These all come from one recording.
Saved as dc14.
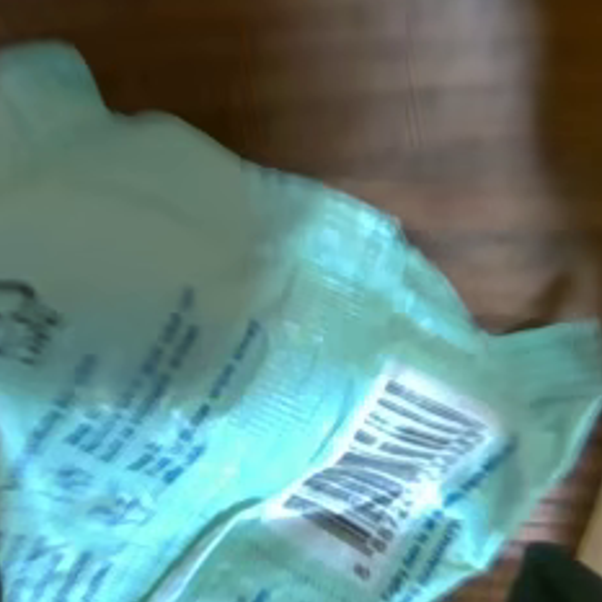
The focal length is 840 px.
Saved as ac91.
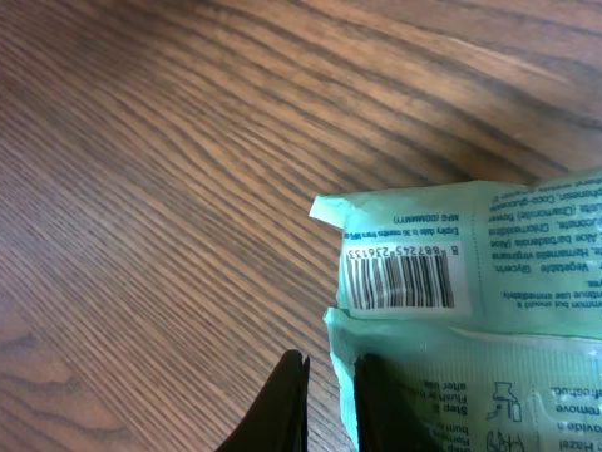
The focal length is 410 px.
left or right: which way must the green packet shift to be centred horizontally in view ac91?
left
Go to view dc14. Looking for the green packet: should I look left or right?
left
